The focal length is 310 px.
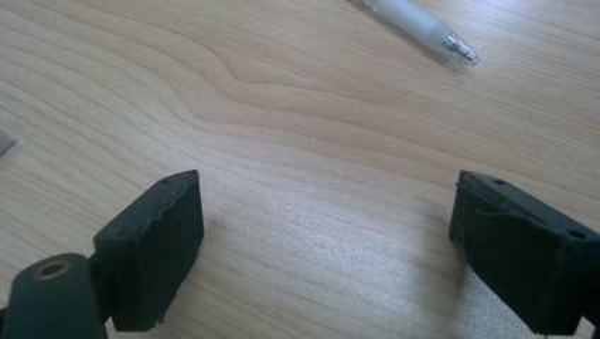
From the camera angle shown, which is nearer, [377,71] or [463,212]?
[463,212]

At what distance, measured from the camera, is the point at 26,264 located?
9.7 centimetres

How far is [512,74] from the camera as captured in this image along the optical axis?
13.5 cm

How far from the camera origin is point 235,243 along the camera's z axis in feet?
0.330

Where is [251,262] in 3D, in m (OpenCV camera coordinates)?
(-0.015, 0.030, 0.098)

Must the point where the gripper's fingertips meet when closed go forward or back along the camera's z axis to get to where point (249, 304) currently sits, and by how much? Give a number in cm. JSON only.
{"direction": "back", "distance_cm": 2.0}

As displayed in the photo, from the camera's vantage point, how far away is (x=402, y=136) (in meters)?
0.120

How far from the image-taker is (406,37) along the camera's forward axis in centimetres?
14.6

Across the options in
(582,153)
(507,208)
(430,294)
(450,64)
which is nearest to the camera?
(507,208)

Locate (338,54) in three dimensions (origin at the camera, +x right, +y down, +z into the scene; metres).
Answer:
(0.018, -0.053, 0.141)

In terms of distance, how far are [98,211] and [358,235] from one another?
90 millimetres

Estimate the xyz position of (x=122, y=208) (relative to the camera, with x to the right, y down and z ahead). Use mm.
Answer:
(-61, 14, 106)

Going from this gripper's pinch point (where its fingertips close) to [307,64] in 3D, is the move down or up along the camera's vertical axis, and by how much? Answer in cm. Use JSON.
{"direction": "up", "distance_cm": 5.4}

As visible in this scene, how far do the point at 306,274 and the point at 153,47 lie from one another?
0.125 m

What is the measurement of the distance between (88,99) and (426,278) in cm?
14.8

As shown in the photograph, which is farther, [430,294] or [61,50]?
[61,50]

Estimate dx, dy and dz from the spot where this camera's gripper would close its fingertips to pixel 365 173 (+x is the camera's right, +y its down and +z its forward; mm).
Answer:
(15, -5, 0)

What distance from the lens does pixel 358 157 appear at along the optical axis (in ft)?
0.380

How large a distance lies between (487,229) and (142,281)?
0.078 meters

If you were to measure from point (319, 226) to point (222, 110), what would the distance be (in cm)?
6.2

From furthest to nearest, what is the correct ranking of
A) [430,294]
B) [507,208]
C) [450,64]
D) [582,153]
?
1. [450,64]
2. [582,153]
3. [430,294]
4. [507,208]

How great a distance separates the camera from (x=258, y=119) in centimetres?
12.4

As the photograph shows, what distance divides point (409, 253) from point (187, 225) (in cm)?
6.9

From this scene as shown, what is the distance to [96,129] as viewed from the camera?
122 mm

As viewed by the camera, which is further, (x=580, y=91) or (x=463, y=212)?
(x=580, y=91)

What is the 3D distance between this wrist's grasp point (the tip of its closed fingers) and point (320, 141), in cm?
1.8

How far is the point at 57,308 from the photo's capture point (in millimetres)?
48
